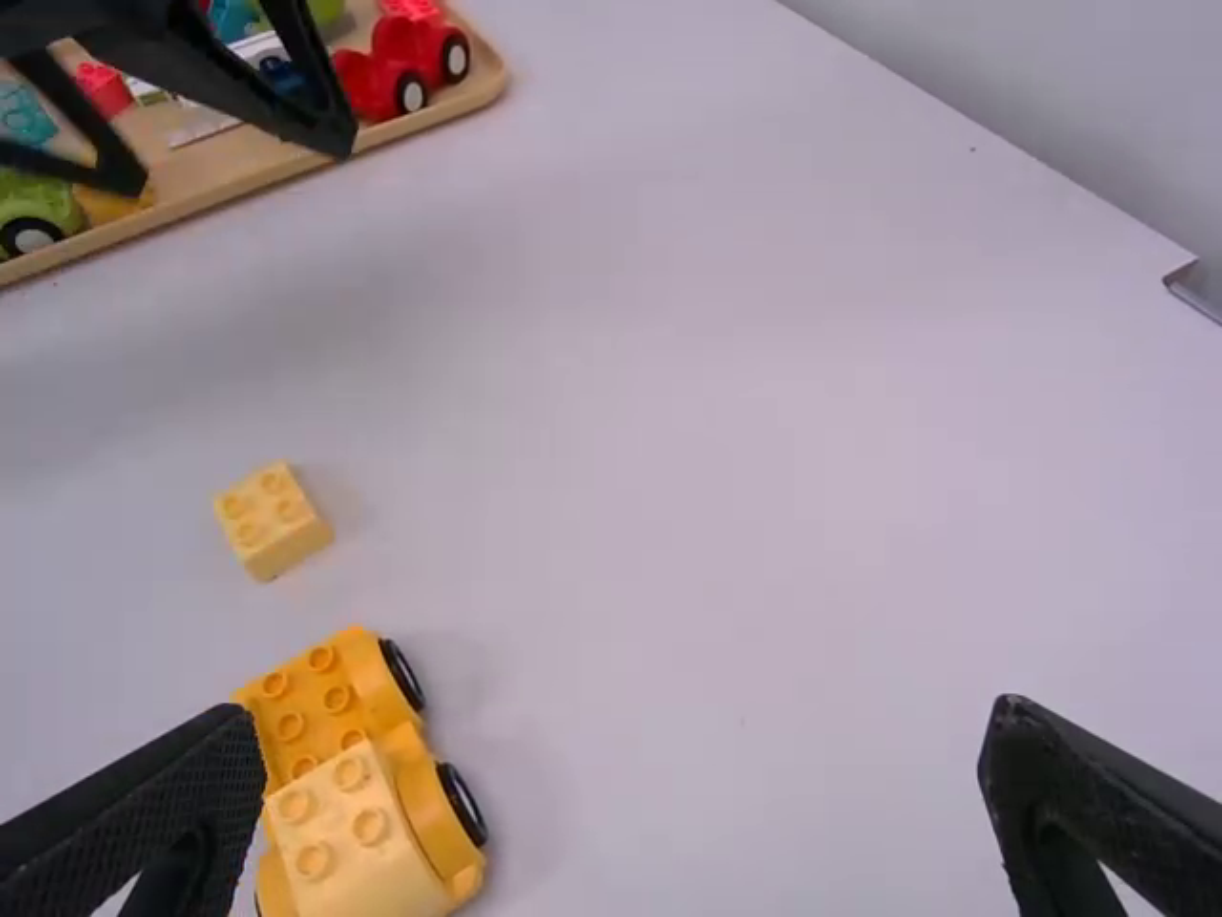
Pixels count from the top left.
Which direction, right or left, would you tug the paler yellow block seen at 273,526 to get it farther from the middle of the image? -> Left.
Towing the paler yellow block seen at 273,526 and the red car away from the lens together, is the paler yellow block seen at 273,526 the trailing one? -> Yes.
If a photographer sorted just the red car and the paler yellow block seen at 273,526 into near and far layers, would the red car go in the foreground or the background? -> The background.
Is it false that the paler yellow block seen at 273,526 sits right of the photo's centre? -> Yes.
